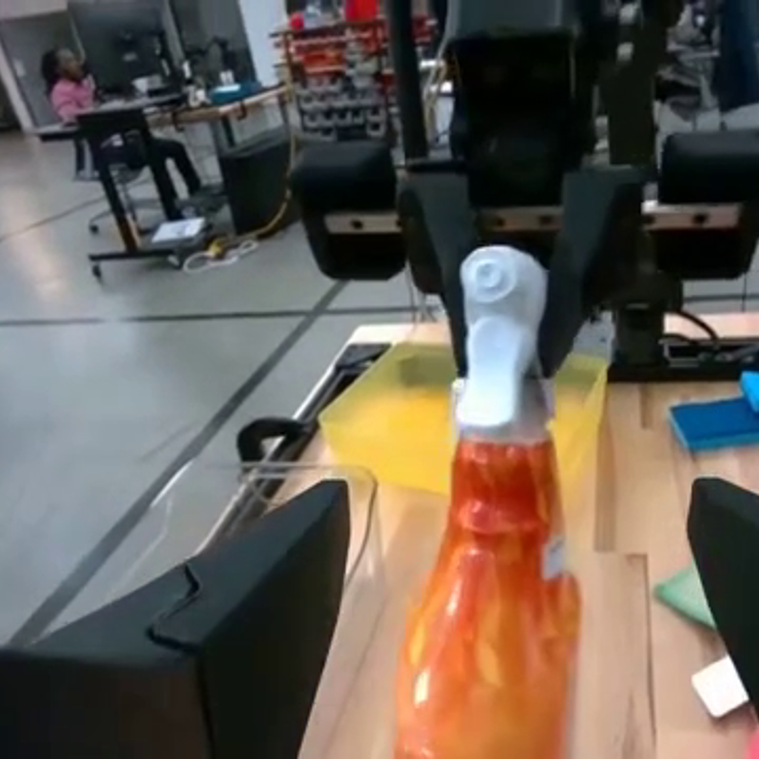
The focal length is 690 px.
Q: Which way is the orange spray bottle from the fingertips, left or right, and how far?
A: 0.1cm to the left
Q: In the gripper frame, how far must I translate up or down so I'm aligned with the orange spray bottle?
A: 10.1cm down
